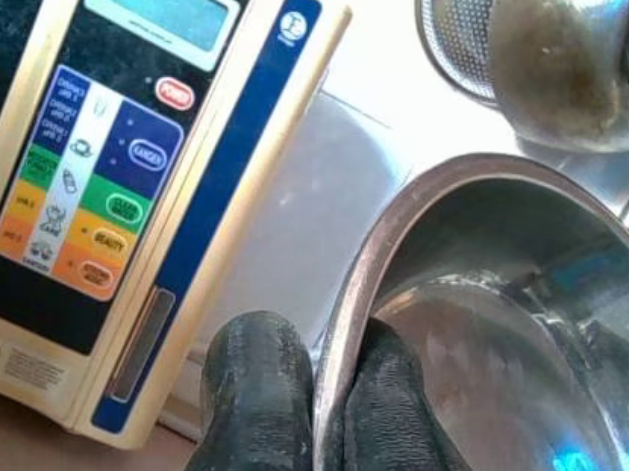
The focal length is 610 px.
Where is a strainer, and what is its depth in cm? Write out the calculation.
Position in the image: (460, 29)
Endpoints: (423, 35), (487, 37)
Apparent span = sqrt((487 - 423)^2 + (37 - 35)^2) = 64 px
Physical span: about 4.7 cm
Depth = focal length * physical span / apparent span = 610 * 4.7 / 64 = 44.8 cm
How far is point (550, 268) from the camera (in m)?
0.17
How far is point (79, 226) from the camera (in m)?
0.31
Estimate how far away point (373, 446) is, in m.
0.07
